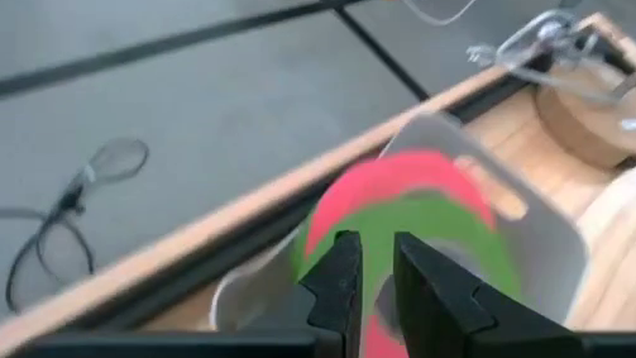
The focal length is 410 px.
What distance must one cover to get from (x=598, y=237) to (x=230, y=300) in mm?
336

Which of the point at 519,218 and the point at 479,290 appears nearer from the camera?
the point at 479,290

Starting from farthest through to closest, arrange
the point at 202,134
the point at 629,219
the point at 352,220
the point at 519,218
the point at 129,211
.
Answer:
the point at 202,134
the point at 129,211
the point at 629,219
the point at 519,218
the point at 352,220

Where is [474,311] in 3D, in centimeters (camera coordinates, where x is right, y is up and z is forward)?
(2.5, -2.1, 6.3)

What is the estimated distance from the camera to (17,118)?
3.970ft

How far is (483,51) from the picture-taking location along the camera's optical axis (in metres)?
0.477

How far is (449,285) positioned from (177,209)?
1.182 metres

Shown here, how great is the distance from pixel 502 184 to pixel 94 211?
1127 mm

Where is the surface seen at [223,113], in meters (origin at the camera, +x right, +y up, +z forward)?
(-0.315, 0.220, 1.394)

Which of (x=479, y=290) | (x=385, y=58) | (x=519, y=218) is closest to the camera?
(x=479, y=290)

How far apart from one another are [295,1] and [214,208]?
43.17 inches

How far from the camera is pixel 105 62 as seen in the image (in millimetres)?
1390

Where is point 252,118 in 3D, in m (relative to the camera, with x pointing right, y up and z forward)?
(-0.221, 0.206, 1.410)

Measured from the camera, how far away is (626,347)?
0.033 m

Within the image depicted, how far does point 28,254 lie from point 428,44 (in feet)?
5.634

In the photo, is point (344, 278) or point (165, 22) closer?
point (344, 278)

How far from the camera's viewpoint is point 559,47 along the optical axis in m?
0.429

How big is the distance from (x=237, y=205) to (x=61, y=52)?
140.4 cm

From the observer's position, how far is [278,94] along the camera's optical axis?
150.2 cm

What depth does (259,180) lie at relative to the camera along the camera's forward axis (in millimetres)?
1284

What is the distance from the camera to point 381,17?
1943 millimetres

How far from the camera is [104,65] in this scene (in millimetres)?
1382
